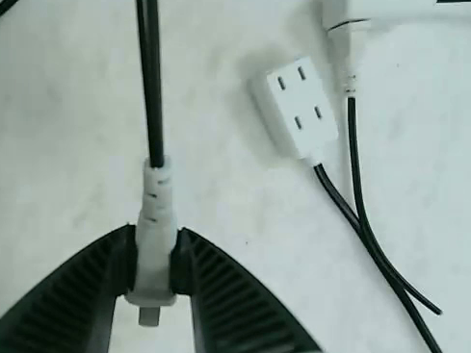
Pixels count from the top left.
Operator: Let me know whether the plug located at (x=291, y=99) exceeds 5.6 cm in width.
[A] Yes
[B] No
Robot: B
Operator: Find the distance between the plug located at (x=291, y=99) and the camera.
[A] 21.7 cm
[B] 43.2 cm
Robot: A
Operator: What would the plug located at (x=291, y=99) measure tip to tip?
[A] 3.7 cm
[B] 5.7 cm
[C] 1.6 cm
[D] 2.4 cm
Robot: B
